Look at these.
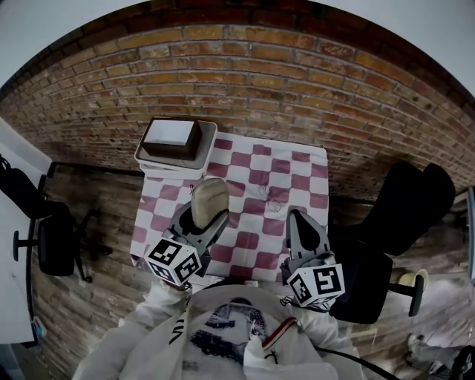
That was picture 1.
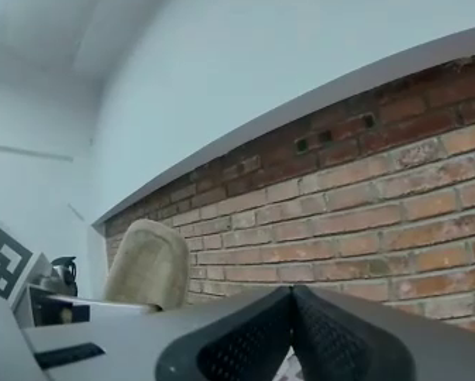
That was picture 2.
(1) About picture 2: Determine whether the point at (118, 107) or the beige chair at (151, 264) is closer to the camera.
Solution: The beige chair at (151, 264)
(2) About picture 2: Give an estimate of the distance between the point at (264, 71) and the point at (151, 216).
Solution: 105.8 cm
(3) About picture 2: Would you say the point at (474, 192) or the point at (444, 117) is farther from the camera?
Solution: The point at (444, 117)
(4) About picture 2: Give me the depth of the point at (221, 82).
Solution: 63.2 cm
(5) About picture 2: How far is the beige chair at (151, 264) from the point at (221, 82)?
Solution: 58.4 cm
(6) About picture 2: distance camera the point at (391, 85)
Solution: 38.9 cm
